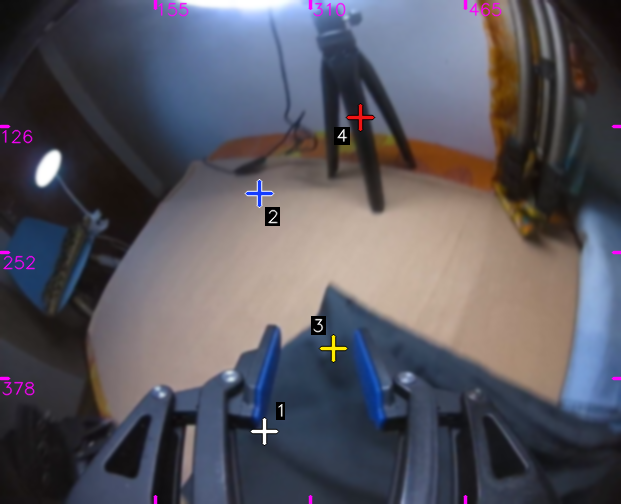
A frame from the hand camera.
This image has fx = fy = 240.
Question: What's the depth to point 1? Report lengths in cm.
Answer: 16.2

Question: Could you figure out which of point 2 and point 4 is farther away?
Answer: point 2

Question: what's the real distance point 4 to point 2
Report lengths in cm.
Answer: 19.5

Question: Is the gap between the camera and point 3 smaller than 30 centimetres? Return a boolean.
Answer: True

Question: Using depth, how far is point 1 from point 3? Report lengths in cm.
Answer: 9.4

